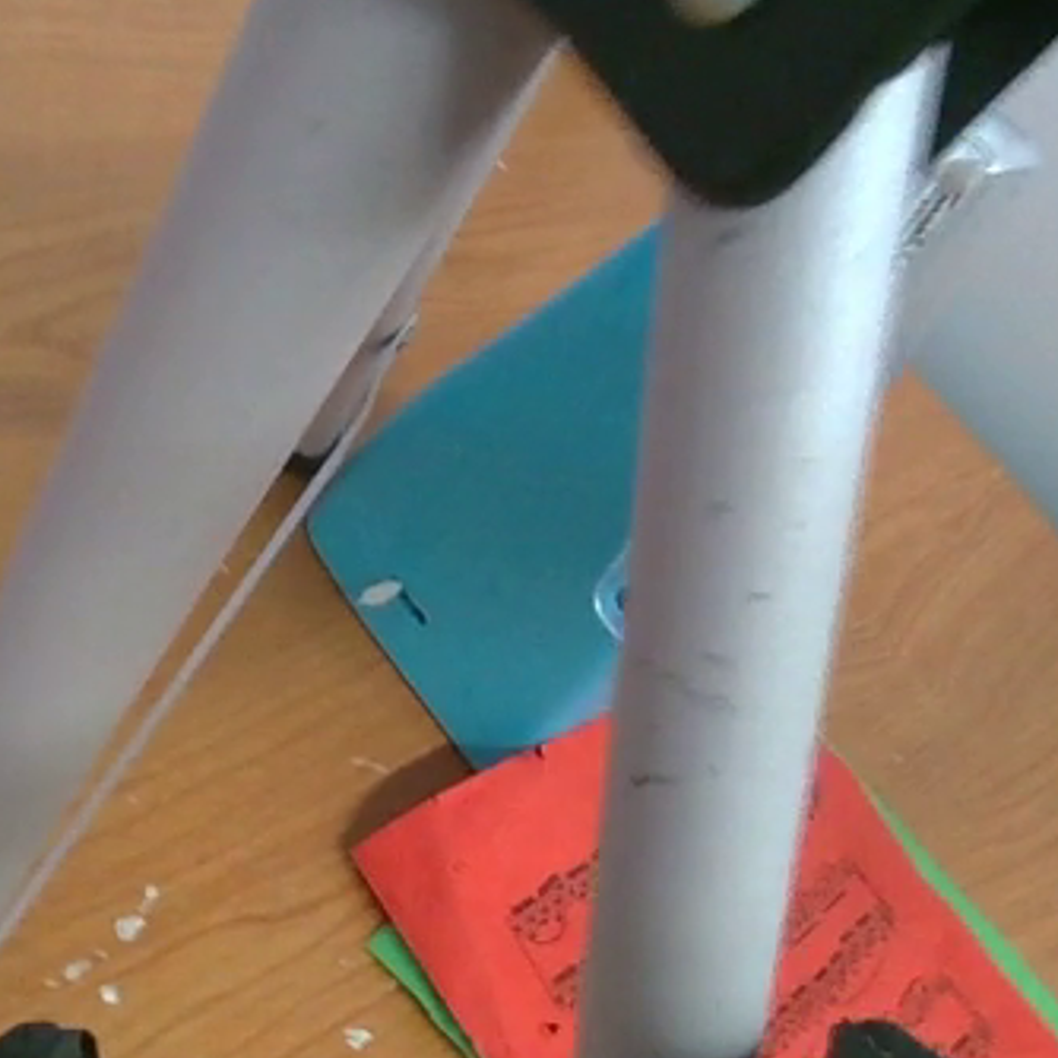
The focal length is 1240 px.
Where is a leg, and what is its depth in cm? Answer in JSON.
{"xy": [780, 293], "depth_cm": 6.6}
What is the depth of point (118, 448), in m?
0.107
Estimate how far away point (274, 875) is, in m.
0.306
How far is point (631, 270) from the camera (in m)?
0.294
